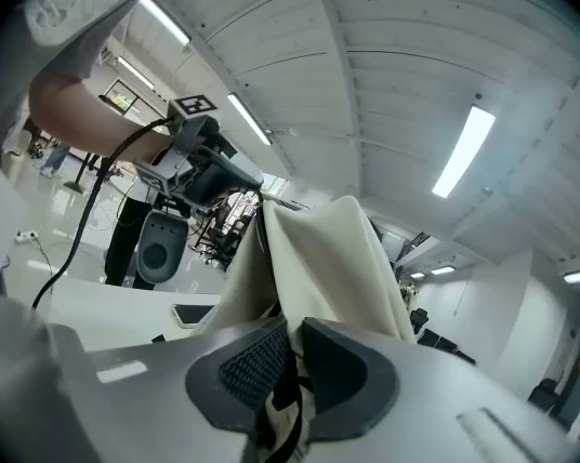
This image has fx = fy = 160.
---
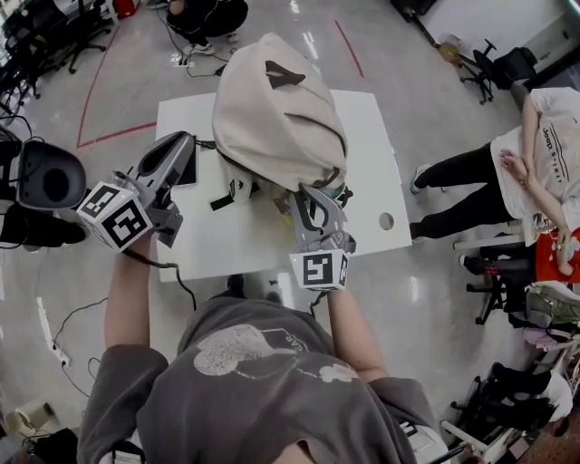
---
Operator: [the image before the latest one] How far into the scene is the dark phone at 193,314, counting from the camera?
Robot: 0.4 m.
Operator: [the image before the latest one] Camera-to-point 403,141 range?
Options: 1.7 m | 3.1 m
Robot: 1.7 m
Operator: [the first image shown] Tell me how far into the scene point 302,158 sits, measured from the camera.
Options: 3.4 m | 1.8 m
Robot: 3.4 m
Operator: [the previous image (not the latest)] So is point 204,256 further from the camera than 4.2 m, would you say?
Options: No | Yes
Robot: No
